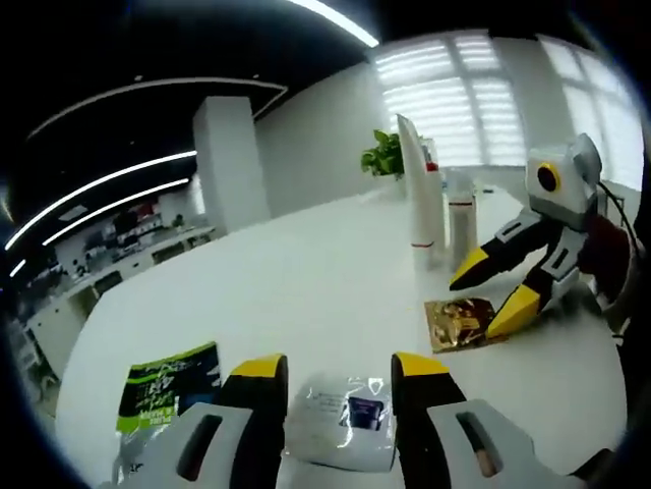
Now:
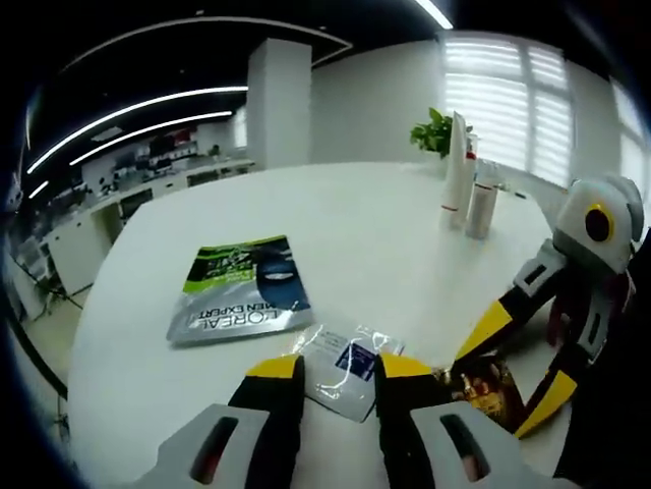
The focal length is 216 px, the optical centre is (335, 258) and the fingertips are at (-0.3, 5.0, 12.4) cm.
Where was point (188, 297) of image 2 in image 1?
[124, 437]
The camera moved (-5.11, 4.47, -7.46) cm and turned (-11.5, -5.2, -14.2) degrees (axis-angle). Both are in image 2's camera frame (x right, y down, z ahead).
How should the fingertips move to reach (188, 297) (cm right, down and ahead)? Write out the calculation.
Match in image 1: (124, 437)
Lens distortion: too large to triangulate
Depth by eye: about 16.1 cm
Right of the camera: about -13.3 cm
Down from the camera: about 3.6 cm
From the fingertips = (right, down, depth) - fingertips = (-13.3, 3.6, 16.1) - (-0.3, 5.0, 12.4) = (-13.0, -1.4, 3.7) cm
Is that point where the fingertips would close? no
